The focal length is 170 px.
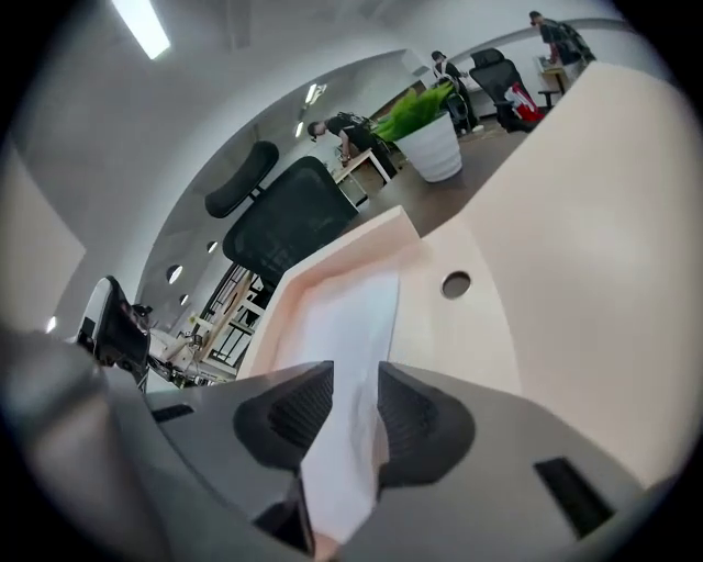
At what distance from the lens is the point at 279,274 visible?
60.7cm

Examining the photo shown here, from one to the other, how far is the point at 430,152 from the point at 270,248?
23.12 inches

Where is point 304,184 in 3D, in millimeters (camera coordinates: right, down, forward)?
(-197, -376, 580)

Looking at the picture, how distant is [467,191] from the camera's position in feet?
0.62

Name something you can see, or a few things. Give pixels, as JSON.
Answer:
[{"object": "sheet", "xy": [342, 329]}]

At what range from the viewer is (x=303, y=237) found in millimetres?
618

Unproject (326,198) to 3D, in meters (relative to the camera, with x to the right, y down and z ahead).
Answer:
(-0.112, -0.328, 0.611)

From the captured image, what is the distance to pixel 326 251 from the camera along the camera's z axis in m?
0.21

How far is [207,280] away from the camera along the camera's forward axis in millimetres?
5806

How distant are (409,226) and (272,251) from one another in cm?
56.9

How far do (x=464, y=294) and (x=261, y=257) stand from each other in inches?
25.53

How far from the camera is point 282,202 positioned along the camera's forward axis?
0.57 metres

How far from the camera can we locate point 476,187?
0.18 m

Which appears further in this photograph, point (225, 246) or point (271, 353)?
point (225, 246)

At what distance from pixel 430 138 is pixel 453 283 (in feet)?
0.72

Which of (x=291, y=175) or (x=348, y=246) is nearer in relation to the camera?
(x=348, y=246)

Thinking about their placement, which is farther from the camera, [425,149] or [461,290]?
[425,149]

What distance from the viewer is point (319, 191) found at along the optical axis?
0.60 m
